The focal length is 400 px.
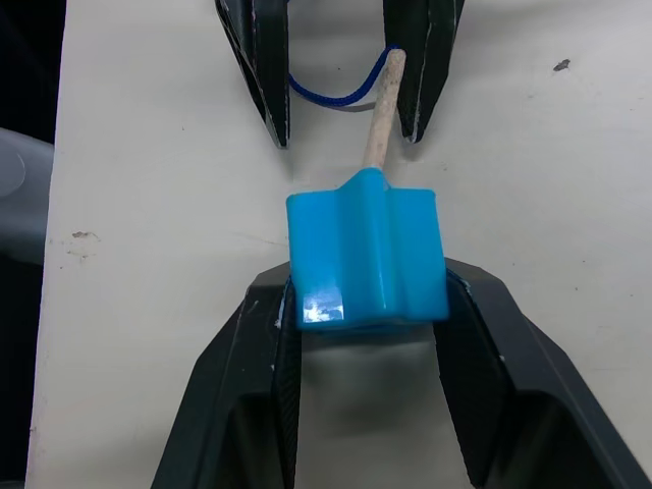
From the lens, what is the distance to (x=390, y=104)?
0.104m

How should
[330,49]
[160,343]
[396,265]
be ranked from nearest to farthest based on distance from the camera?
[396,265], [160,343], [330,49]

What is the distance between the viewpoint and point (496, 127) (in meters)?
0.124

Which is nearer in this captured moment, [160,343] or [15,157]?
[160,343]

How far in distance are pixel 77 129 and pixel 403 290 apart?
0.114m

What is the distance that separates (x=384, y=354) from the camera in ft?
0.312

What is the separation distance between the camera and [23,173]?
288 mm

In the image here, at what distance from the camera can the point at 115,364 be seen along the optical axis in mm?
97

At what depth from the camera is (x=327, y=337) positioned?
96 mm

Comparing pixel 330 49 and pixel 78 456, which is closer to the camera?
pixel 78 456

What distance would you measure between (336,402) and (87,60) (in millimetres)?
139

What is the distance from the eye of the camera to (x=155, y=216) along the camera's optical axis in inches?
4.47

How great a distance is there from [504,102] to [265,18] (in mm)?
81

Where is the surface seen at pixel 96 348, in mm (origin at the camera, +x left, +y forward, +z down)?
(57, 98, 27)

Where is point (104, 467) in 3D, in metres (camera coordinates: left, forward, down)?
(0.050, 0.088, 0.050)

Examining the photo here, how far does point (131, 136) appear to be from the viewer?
0.407 ft

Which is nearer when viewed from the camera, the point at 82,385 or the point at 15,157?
the point at 82,385

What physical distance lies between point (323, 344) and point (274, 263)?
0.083 feet

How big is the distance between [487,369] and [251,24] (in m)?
0.091

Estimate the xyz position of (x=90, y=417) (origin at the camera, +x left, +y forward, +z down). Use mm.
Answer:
(55, 92, 41)

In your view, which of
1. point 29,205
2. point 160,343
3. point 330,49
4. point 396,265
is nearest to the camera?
point 396,265

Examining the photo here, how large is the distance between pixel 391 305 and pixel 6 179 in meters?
0.320

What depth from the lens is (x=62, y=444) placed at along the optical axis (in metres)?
0.090
